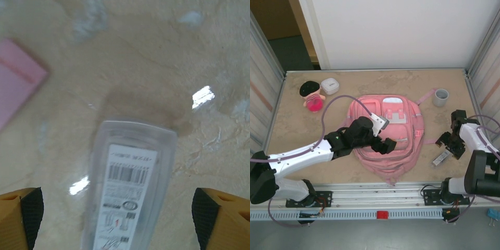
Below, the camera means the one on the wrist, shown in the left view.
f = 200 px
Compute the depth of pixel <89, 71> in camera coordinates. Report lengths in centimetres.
10
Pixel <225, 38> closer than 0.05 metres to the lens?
no
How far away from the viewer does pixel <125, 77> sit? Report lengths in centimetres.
11
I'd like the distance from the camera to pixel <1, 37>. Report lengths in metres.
0.10
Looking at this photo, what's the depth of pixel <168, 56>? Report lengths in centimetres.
10
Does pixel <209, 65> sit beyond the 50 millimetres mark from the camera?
yes
